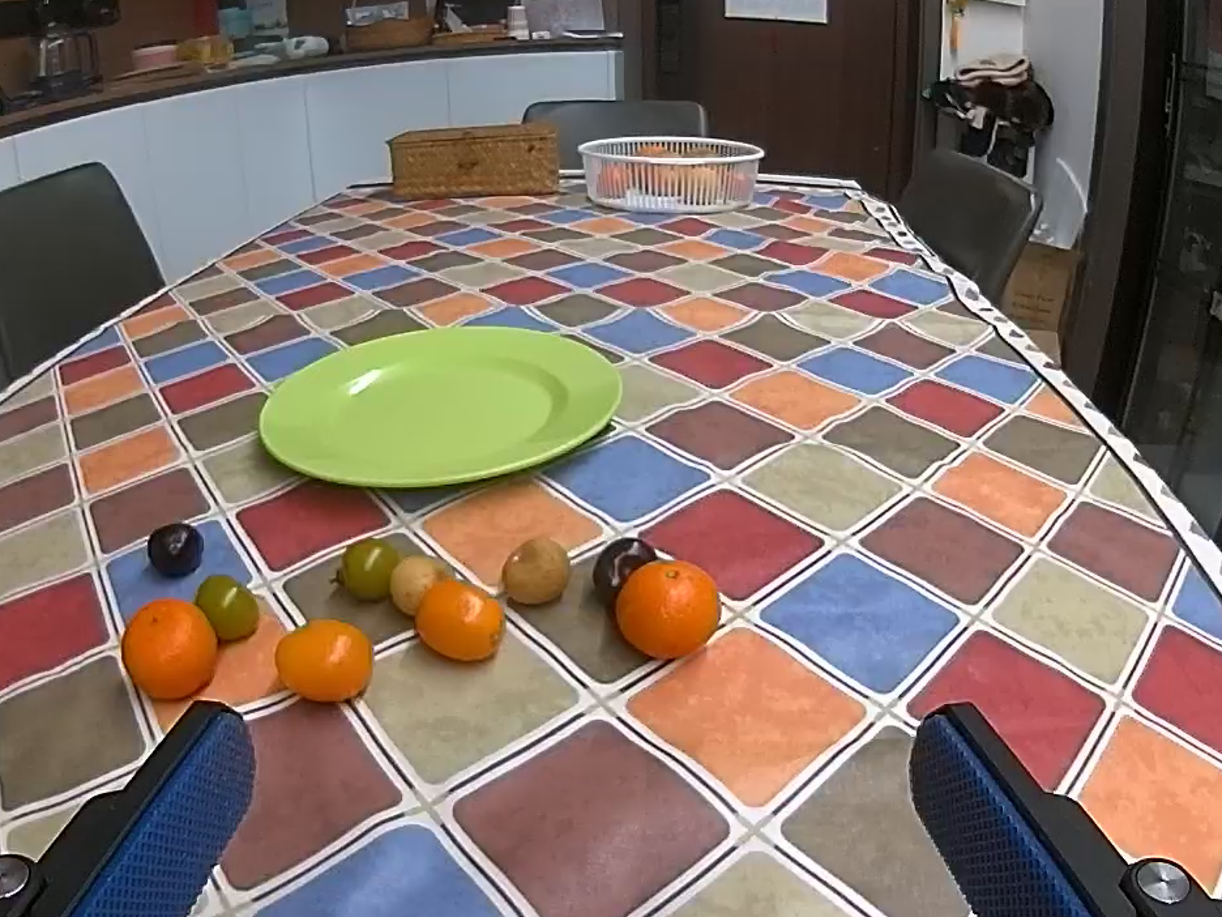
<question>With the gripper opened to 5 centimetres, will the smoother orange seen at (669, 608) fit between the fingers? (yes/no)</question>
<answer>Yes</answer>
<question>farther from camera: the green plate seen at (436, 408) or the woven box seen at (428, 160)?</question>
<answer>The woven box</answer>
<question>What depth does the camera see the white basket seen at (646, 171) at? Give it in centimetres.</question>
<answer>About 97.2 centimetres</answer>
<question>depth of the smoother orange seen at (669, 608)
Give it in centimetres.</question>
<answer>About 29.0 centimetres</answer>
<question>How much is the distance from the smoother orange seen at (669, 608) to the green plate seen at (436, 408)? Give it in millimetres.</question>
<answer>About 251 millimetres</answer>
